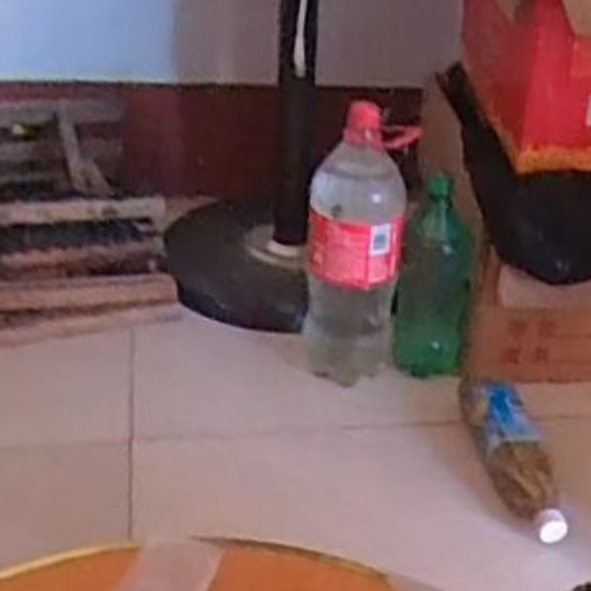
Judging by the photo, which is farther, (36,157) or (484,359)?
(36,157)

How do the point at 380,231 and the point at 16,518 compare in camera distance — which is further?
the point at 380,231

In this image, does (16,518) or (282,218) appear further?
(282,218)

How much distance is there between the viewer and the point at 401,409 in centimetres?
121.2

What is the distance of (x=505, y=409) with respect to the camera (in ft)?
3.596

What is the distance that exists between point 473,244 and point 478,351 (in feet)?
0.498

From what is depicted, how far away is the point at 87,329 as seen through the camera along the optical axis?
4.237ft

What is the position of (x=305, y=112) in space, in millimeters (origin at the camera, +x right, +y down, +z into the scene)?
(16, -261, 1533)

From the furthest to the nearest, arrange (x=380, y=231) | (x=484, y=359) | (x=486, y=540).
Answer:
(x=484, y=359)
(x=380, y=231)
(x=486, y=540)

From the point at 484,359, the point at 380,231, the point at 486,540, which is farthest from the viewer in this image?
the point at 484,359

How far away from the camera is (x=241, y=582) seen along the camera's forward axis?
0.701m

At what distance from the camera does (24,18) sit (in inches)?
60.33

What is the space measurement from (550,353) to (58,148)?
0.746m

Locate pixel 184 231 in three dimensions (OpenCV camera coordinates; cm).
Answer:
(-15.1, -8.7, 147.8)

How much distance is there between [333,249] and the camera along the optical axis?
1.146m

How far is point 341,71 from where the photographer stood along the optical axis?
1.767m

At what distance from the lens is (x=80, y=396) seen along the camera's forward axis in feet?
3.992

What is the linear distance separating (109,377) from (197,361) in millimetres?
105

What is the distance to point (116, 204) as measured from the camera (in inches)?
51.12

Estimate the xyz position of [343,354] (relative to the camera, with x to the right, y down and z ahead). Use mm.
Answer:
(58, 72, 1253)

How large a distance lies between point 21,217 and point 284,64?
1.403 ft

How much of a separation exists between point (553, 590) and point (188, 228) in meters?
0.765

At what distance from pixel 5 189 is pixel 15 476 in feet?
1.472
